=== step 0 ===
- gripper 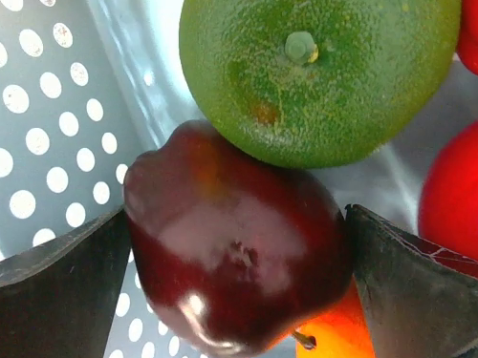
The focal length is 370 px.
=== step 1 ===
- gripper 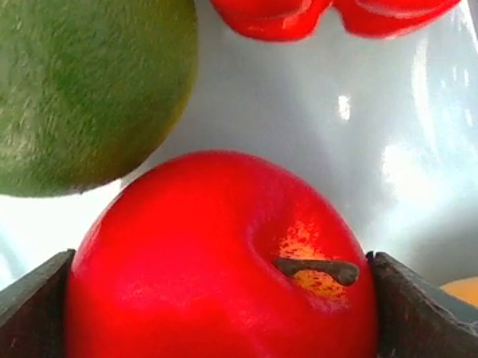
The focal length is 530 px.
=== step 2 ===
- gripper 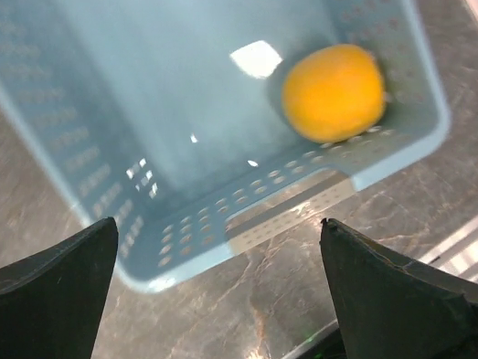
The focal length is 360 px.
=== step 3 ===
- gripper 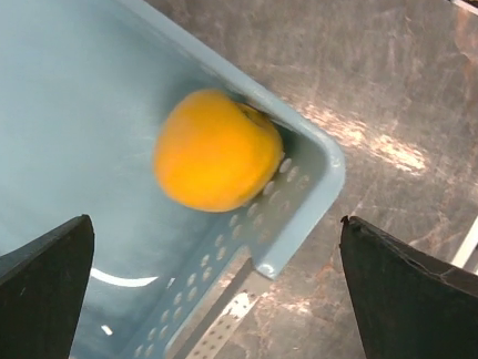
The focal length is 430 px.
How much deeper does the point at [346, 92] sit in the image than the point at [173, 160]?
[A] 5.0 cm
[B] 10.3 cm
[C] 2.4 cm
A
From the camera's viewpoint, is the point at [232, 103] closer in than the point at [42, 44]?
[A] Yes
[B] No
A
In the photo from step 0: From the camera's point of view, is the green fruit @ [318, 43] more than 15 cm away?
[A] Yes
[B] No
B
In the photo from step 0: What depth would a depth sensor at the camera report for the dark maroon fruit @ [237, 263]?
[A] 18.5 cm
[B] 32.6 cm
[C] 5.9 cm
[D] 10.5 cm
D
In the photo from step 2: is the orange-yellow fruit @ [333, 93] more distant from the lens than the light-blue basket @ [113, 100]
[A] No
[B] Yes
A
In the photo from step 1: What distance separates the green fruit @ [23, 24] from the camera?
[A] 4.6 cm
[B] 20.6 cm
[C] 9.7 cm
C
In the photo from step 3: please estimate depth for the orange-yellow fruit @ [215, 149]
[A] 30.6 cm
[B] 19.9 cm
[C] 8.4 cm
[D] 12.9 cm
B
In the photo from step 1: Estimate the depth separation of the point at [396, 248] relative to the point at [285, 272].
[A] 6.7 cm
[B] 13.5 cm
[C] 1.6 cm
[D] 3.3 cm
A
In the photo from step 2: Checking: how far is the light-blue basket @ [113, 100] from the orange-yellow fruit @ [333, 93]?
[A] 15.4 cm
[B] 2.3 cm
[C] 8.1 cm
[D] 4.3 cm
A
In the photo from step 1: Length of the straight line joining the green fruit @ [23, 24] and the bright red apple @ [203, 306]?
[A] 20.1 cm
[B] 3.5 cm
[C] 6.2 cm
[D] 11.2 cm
C
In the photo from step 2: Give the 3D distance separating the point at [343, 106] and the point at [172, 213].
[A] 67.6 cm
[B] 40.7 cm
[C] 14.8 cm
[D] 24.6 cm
C
